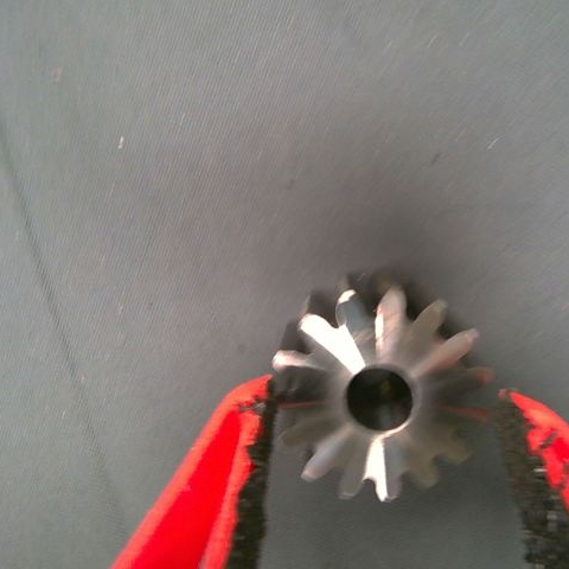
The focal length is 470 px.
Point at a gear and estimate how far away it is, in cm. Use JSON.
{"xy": [372, 396], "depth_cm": 9.3}
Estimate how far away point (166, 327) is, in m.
0.13
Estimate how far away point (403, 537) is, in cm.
15.3
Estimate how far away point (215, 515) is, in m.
0.07
